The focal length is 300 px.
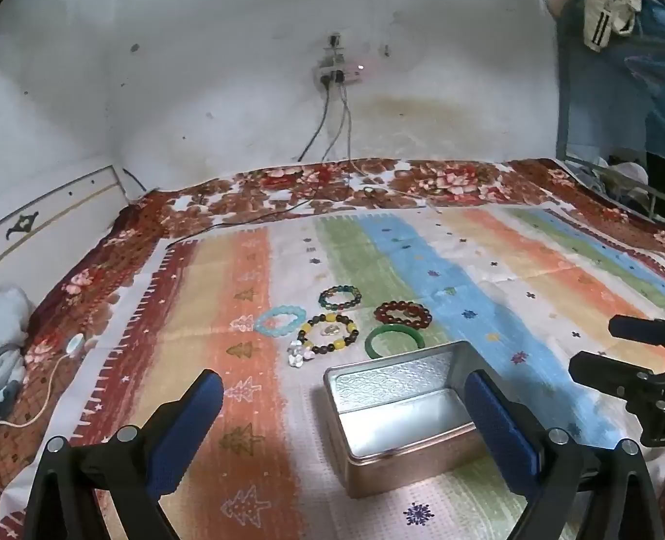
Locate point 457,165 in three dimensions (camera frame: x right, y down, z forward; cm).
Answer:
(49.4, -42.6, 107.4)

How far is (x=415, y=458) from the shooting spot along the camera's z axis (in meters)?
0.173

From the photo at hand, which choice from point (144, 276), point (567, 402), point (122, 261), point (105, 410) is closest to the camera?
point (567, 402)

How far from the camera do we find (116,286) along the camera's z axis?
1.725 ft

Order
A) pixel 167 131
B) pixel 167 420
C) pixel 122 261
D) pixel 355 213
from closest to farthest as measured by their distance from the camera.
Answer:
pixel 167 420 < pixel 122 261 < pixel 355 213 < pixel 167 131

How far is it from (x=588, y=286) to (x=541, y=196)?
71.8 cm

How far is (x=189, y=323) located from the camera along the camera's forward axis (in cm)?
41.8

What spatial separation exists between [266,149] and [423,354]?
107.5 cm

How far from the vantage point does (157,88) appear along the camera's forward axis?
0.904 meters

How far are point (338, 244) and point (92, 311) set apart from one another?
1.783 ft

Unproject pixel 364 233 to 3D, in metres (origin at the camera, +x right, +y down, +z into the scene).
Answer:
(0.075, -0.085, 0.693)

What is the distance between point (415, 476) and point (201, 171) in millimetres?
1238

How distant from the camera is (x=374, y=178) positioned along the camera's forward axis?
3.485 feet

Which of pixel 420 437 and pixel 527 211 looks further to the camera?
pixel 527 211

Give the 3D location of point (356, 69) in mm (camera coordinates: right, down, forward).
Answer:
(85, -791, 981)

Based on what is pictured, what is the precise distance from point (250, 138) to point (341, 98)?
39.0 cm

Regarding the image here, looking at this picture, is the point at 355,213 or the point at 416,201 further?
the point at 416,201

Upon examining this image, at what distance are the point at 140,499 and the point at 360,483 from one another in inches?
7.08

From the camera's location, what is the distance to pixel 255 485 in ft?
0.633

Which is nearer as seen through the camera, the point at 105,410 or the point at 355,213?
the point at 105,410

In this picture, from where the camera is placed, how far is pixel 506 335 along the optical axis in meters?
0.349

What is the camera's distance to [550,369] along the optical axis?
0.275 metres

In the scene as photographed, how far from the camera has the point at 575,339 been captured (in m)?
0.318
